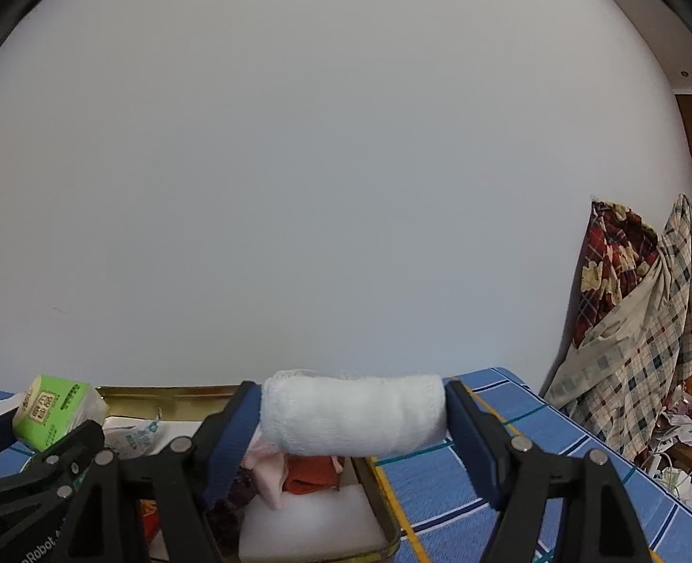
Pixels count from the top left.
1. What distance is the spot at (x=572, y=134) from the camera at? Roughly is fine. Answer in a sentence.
The estimated depth of the spot at (x=572, y=134) from the camera is 37 centimeters.
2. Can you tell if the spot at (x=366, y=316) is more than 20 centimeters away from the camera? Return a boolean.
true
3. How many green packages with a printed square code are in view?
There is one green package with a printed square code.
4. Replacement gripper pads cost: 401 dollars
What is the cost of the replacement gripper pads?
401 dollars
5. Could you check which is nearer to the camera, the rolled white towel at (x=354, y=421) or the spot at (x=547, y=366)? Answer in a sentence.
Looking at the rolled white towel at (x=354, y=421) and the spot at (x=547, y=366), what sits nearer the lens is the rolled white towel at (x=354, y=421).
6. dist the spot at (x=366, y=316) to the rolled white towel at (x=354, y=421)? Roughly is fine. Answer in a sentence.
The spot at (x=366, y=316) and the rolled white towel at (x=354, y=421) are 24 centimeters apart.
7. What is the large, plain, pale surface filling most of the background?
Wall
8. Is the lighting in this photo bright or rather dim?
Rather dim and soft
